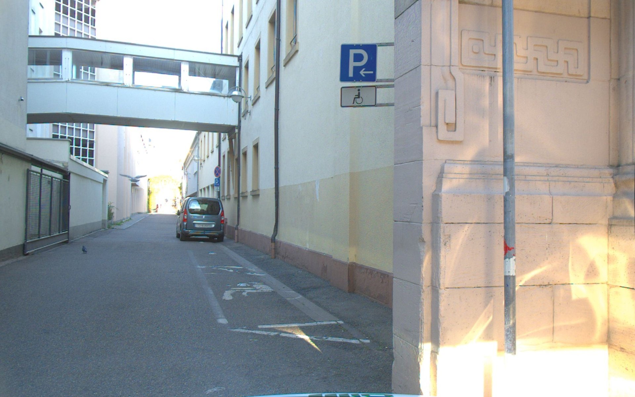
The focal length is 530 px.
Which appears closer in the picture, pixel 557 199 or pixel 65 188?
pixel 557 199

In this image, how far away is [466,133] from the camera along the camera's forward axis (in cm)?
309

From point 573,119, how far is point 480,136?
679 mm

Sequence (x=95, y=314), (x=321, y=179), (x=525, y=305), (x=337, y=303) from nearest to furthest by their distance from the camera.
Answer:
1. (x=525, y=305)
2. (x=95, y=314)
3. (x=337, y=303)
4. (x=321, y=179)

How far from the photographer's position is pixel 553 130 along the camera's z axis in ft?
10.8

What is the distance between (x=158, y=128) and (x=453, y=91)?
21063 mm

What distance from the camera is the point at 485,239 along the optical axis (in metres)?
3.01

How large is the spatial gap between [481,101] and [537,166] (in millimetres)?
532

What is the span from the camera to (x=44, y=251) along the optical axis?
15.3 metres

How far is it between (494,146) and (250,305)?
4773 millimetres

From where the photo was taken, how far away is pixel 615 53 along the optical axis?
11.3ft

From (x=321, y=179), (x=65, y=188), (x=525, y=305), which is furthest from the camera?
(x=65, y=188)

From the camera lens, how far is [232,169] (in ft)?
77.5

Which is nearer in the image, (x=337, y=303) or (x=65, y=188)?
(x=337, y=303)

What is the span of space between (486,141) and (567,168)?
1.88ft

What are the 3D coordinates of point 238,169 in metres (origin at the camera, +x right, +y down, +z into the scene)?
(-3.64, -1.08, 23.16)

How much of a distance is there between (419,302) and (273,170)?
11854mm

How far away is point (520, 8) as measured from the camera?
2.92 m

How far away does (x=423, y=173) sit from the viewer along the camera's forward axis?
312 centimetres

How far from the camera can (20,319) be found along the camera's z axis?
5.97 m

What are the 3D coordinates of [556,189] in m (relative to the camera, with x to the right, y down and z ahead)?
(1.40, -0.04, 3.21)

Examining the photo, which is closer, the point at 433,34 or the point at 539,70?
the point at 433,34

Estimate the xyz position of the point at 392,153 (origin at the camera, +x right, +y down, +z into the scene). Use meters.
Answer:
(0.88, -0.51, 6.76)
